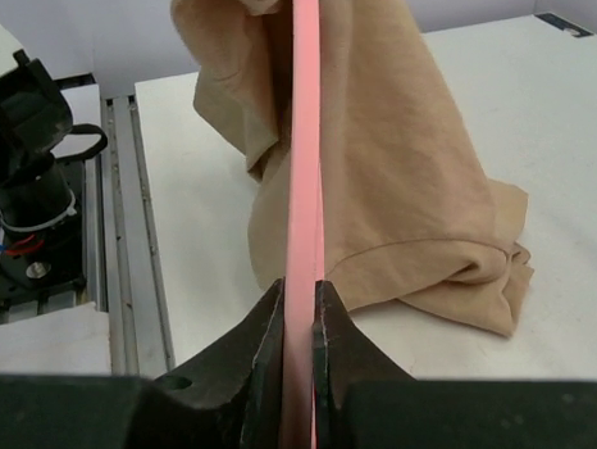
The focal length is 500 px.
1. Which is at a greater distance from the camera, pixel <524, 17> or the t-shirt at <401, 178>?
Pixel <524, 17>.
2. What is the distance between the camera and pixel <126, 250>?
472 millimeters.
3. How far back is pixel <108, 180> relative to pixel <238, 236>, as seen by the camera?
100 millimeters.
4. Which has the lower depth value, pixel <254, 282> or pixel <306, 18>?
Pixel <306, 18>.
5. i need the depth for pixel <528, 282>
384 millimeters.
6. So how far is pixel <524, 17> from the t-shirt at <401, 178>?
673 millimeters.
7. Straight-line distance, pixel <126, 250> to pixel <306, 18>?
375 millimeters.
